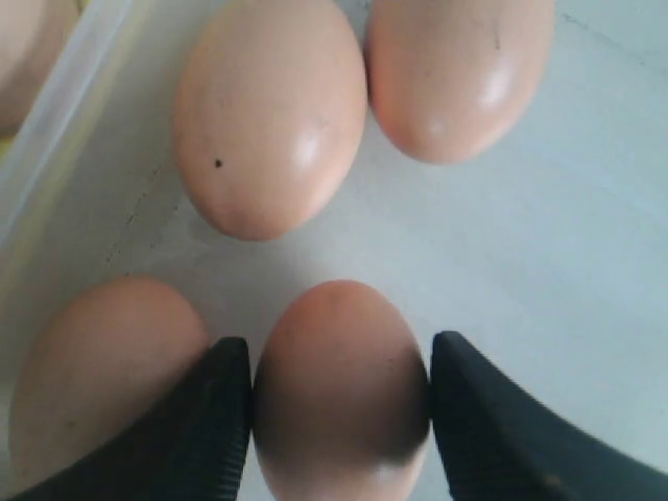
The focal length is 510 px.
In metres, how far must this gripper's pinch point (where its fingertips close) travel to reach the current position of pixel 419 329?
0.039

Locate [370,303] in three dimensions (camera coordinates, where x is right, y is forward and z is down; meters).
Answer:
(0.008, 0.114, 0.016)

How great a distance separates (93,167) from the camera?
130mm

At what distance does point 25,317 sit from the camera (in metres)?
0.133

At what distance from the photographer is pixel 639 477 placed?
0.063 metres

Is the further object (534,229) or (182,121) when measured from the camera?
(534,229)

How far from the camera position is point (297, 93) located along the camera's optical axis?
10.1 centimetres

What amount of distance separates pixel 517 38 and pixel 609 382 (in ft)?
0.357

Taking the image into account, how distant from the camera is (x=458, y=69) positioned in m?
0.108

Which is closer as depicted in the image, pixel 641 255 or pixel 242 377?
pixel 242 377

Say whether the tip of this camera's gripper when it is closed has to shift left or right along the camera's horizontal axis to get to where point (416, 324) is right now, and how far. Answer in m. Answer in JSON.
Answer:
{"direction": "right", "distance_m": 0.023}

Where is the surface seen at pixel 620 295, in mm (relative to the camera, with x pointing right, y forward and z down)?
(87, 157, 20)

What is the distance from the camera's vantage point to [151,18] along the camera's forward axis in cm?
12.3

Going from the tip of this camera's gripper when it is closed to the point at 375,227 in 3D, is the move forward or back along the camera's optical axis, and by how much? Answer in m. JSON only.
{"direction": "forward", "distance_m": 0.029}

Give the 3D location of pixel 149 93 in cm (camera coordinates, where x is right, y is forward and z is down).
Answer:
(-4.8, 13.7, -3.6)

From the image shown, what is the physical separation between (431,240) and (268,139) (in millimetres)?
68

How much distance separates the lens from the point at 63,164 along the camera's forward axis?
11.3 cm

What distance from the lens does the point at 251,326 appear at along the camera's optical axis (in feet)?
0.480

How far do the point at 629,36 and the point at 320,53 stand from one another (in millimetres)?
104

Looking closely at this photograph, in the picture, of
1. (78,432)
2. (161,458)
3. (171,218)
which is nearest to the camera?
(161,458)

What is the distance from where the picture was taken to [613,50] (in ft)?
0.507

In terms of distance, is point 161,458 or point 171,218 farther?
point 171,218

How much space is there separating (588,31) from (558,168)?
41mm

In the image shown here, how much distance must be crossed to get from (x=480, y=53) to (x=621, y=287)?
9.3cm

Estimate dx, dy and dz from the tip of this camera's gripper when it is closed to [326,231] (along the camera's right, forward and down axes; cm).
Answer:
(-0.3, 2.8, -3.3)

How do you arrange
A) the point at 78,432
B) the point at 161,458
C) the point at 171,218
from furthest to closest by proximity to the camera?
the point at 171,218
the point at 78,432
the point at 161,458

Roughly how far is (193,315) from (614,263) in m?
0.124
